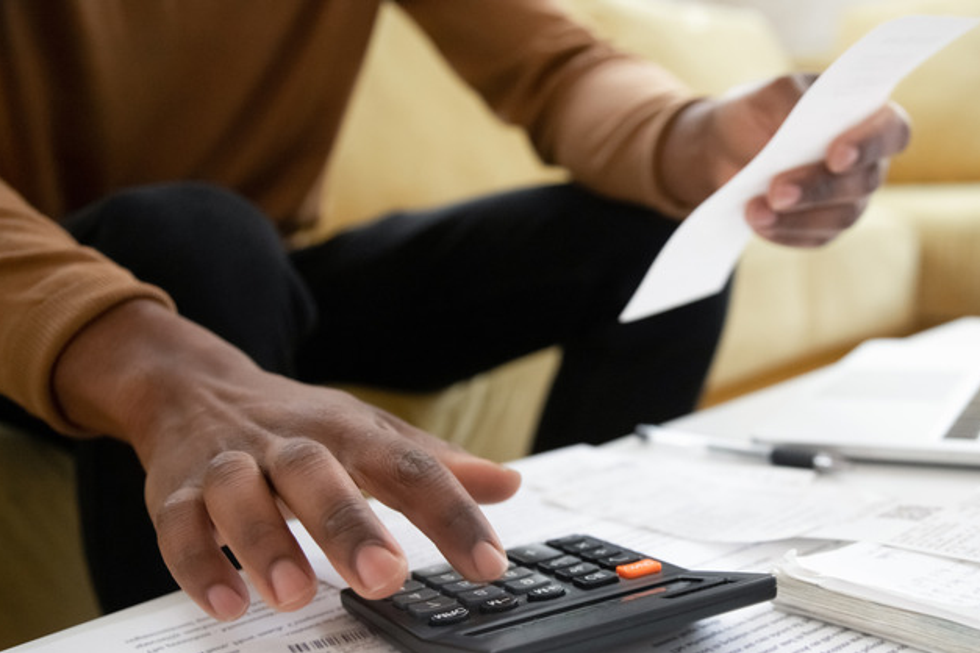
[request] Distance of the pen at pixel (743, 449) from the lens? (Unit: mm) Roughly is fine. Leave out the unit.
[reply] 937
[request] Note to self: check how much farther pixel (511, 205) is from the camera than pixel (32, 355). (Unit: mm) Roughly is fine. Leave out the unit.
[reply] 387
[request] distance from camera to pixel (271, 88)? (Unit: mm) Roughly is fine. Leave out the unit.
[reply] 1263
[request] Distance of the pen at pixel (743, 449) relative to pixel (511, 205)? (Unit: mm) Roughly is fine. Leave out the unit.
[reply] 326
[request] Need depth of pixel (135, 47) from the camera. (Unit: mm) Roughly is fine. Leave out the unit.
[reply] 1171
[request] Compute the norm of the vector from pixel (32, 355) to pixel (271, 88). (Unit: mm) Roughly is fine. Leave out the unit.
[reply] 516
